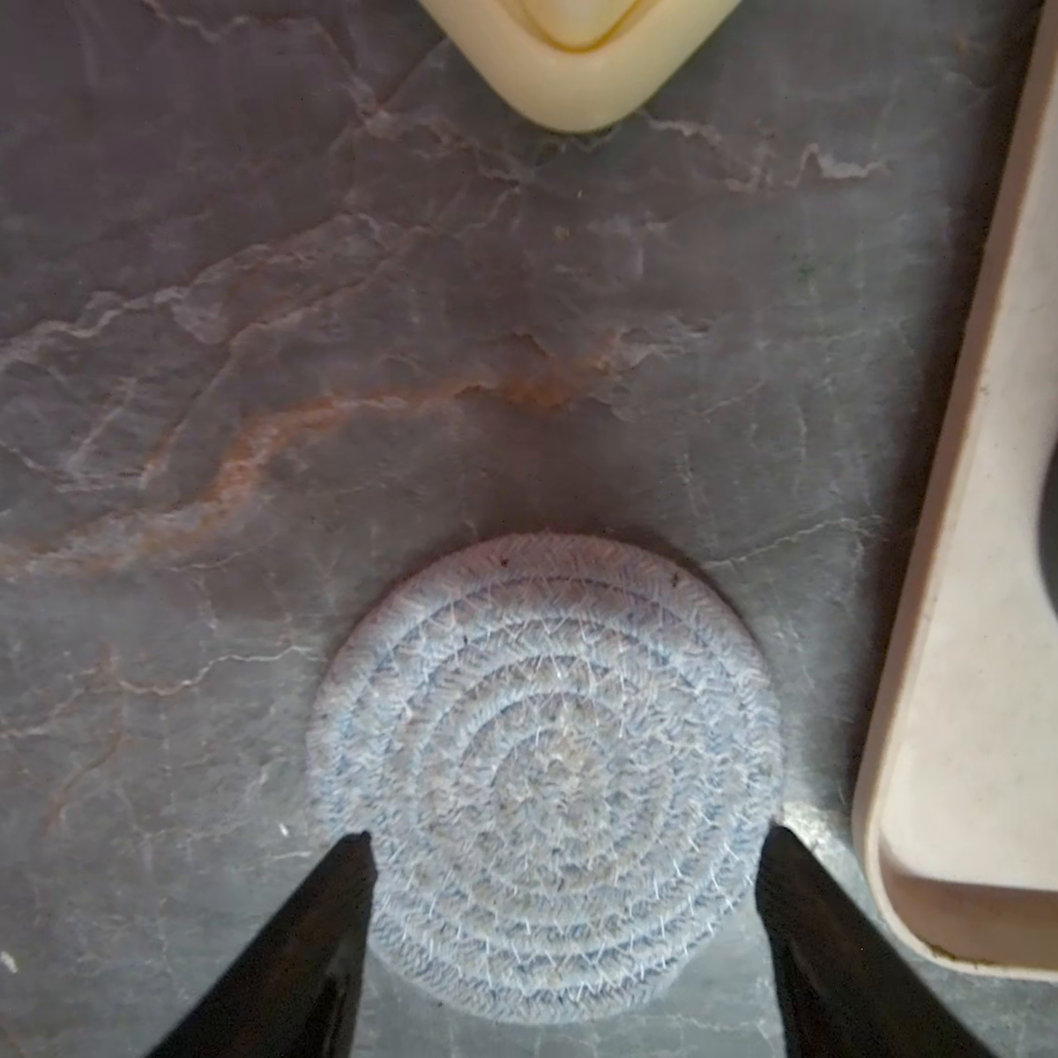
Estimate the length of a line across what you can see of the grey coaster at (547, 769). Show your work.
Physical size ≈ 11.1 cm
Edges: (459, 551), (652, 997)
Apparent size = √((652 − 459)² + (997 − 551)²) = 486 px
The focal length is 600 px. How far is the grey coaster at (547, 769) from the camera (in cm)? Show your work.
Depth = focal length × physical size / apparent size = 600 × 11.1 / 486 = 13.7 cm
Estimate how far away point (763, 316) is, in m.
0.117
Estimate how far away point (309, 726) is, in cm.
13.0
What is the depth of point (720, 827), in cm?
13.4
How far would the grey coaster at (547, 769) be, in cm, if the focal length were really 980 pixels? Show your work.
Depth = focal length × physical size / apparent size = 980 × 11.1 / 486 = 22.4 cm
